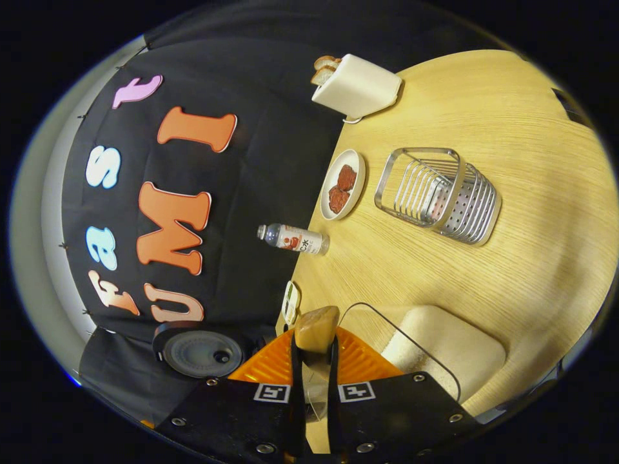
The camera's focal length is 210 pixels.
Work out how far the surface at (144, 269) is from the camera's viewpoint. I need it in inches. about 25.8 inches
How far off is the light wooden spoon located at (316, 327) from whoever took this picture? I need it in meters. about 0.101 meters
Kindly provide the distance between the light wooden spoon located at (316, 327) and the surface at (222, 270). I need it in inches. about 30.1 inches
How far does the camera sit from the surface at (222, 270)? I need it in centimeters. about 76.5 centimeters
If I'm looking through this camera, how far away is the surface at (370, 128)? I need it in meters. about 0.454 meters
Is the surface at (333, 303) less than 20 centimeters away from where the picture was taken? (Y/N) N
